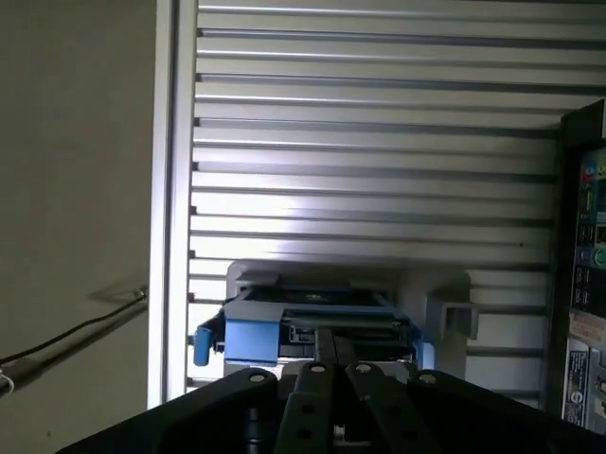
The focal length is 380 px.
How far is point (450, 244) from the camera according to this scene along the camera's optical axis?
13.31 inches

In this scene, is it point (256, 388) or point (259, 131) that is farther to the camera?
point (259, 131)

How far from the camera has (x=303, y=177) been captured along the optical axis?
1.114ft

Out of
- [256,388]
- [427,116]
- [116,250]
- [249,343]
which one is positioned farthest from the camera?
[116,250]

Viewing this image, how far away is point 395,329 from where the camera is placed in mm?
195

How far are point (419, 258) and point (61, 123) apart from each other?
1301 millimetres

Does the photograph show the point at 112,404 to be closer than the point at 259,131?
No

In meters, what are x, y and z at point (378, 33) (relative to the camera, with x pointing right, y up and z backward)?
(0.068, 0.180, -0.337)

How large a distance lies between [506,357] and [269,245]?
0.24m

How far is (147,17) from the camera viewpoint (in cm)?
118.4

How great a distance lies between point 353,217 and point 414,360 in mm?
170

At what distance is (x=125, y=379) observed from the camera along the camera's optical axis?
1.21 meters

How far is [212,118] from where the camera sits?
0.34 metres

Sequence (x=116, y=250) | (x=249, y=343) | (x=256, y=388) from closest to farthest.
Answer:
(x=256, y=388)
(x=249, y=343)
(x=116, y=250)

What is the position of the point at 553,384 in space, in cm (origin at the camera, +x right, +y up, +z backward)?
(22.4, -13.6, -33.0)

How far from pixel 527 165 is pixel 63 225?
131.3 cm

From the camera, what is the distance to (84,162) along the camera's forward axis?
1.20 meters

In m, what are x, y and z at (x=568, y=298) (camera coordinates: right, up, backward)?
(0.230, -0.057, -0.321)

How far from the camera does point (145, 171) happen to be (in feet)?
3.92

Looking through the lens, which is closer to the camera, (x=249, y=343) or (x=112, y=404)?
(x=249, y=343)

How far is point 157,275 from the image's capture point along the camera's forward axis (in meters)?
0.34

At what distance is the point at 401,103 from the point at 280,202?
0.462 ft

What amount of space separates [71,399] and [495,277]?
4.510 ft
